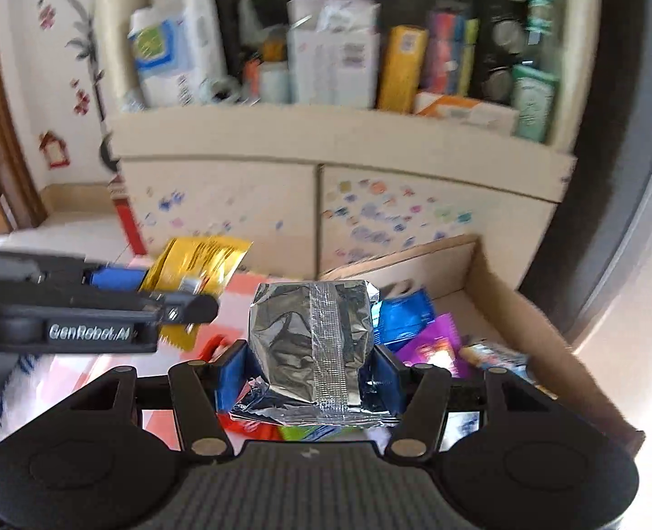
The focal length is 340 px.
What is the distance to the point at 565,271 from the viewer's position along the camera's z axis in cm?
37.8

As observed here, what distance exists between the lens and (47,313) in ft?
0.282

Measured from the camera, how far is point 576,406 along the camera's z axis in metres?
0.235

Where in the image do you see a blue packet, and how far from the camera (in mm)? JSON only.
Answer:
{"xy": [404, 319], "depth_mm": 284}

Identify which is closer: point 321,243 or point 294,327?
point 294,327

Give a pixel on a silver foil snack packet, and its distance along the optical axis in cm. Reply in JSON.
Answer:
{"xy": [311, 337], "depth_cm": 12.6}

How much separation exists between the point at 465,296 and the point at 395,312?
0.143 meters

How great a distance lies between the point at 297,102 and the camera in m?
0.304

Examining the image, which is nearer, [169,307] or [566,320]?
[169,307]

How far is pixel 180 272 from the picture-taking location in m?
0.201

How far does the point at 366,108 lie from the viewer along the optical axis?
0.979ft

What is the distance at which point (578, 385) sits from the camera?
0.235 meters

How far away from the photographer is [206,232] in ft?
1.350

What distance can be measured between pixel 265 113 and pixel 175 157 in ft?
0.408

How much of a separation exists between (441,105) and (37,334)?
35.5 centimetres

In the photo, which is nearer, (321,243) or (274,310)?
(274,310)

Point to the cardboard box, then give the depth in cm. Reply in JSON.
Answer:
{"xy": [547, 323], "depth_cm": 27.2}

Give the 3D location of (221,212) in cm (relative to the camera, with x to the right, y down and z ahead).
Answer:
(-12.4, -6.3, 38.9)

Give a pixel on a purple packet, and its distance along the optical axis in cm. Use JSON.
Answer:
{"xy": [433, 346], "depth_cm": 25.5}

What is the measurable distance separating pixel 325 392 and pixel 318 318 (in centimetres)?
2.9

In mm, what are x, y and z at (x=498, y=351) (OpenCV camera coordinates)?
(159, 78, 274)
